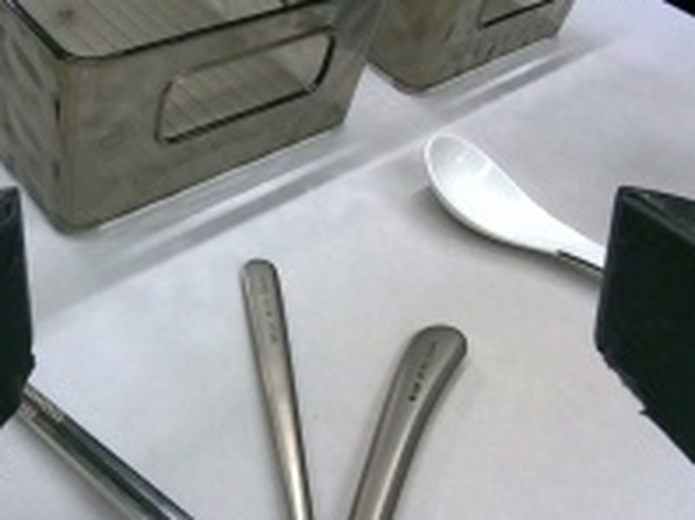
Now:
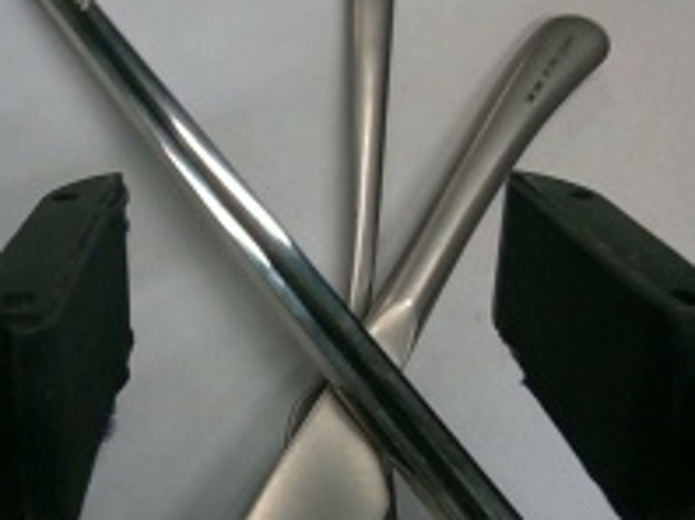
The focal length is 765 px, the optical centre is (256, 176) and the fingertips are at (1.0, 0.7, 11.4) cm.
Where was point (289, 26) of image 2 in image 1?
[215, 394]
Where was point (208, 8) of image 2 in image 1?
[153, 397]
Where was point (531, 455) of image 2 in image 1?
out of view
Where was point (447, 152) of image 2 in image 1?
[361, 458]
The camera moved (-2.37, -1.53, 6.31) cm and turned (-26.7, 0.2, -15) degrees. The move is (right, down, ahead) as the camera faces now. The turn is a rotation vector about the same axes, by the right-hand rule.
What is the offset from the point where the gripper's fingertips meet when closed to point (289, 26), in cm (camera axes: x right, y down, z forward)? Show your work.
Match in image 1: (215, 394)
Lens distortion: small
With the camera's turn undone = (215, 394) rotated by (26.7, -0.2, 15) degrees = (206, 16)
Shift in x = 206 - 289 = -83 px
Pixels from centre = 206 - 256 = -50 px
Depth = (focal length * move right - pixels from centre * move ahead) / shift = (765 * (-2.37) - (-50) * 6.31) / (-83) = (-1813.05 - (-315.5)) / (-83) = -1497.55 / (-83) = 18.0 cm
Right of the camera = (x - centre x) * depth / focal length = (289 - 256) * 18.0 / 765 = 0.8 cm
Down from the camera = (y - centre y) * depth / focal length = (26 - 176) * 18.0 / 765 = -3.5 cm
From the fingertips = (right, down, depth) - fingertips = (0.8, -3.5, 18.0) - (1.0, 0.7, 11.4) = (-0.2, -4.2, 6.6) cm
Would closing now pinch that exact spot? no
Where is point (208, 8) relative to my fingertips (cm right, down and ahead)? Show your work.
Match in image 1: (153, 397)
Lens distortion: small
With the camera's turn undone = (153, 397) rotated by (26.7, -0.2, 15) degrees = (146, 3)
Shift in x = 146 - 208 = -62 px
Pixels from centre = 146 - 256 = -110 px
Depth = (focal length * move right - pixels from centre * move ahead) / shift = (765 * (-2.37) - (-110) * 6.31) / (-62) = (-1813.05 - (-694.1)) / (-62) = -1118.95 / (-62) = 18.0 cm
Right of the camera = (x - centre x) * depth / focal length = (208 - 256) * 18.0 / 765 = -1.1 cm
Down from the camera = (y - centre y) * depth / focal length = (8 - 176) * 18.0 / 765 = -4.0 cm
From the fingertips = (right, down, depth) - fingertips = (-1.1, -4.0, 18.0) - (1.0, 0.7, 11.4) = (-2.1, -4.7, 6.6) cm
Would closing now pinch that exact spot? no
